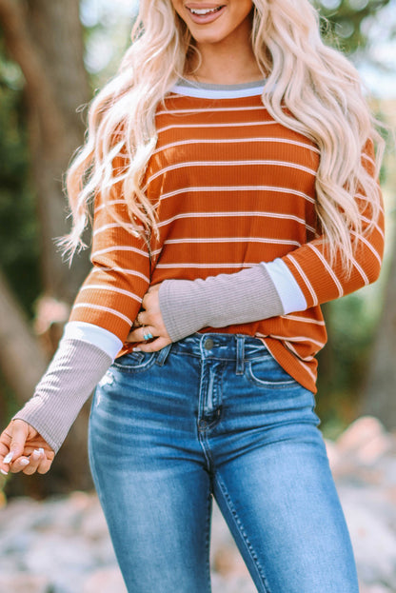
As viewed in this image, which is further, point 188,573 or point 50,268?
point 50,268

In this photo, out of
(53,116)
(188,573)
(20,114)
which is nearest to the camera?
(188,573)

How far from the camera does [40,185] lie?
486cm

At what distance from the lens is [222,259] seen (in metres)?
1.56

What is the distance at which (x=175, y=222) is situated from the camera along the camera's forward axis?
1570 millimetres

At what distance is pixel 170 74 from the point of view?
1.72 meters

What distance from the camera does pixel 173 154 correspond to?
1551 millimetres

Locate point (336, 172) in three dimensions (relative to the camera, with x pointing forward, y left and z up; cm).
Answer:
(152, -34, 31)

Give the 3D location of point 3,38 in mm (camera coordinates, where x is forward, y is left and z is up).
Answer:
(4879, 1549, 2053)

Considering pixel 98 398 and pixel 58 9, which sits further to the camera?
pixel 58 9

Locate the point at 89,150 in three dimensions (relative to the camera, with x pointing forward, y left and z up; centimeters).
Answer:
(171, 30, 41)

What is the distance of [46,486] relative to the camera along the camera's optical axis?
547cm

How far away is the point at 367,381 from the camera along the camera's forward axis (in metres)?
5.91

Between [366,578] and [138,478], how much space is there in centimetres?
184

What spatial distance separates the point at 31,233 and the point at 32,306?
3.48 ft

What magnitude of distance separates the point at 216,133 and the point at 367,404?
4.74 meters

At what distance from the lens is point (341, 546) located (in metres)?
1.37

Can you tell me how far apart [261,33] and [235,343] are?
852 mm

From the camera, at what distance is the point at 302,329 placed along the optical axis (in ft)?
5.14

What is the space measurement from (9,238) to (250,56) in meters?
7.47

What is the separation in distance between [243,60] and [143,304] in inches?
29.3

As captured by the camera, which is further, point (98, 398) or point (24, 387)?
point (24, 387)

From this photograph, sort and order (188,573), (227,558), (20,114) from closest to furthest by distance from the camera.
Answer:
(188,573), (227,558), (20,114)
